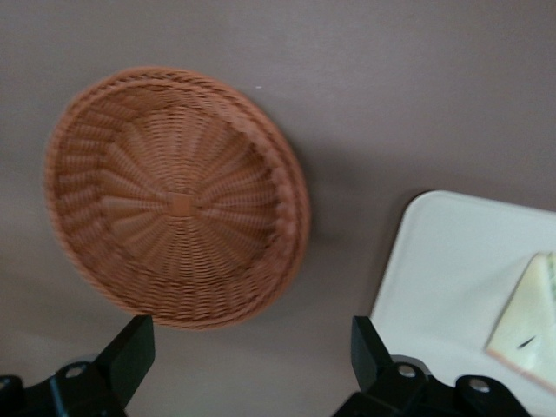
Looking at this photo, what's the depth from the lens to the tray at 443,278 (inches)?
Maybe 15.8 inches.

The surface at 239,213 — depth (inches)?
Its depth is about 15.7 inches.

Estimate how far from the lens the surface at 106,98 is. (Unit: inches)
13.3 inches or so.

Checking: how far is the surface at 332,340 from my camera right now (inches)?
About 17.7 inches from the camera.

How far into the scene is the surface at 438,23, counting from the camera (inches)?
That's 12.8 inches.

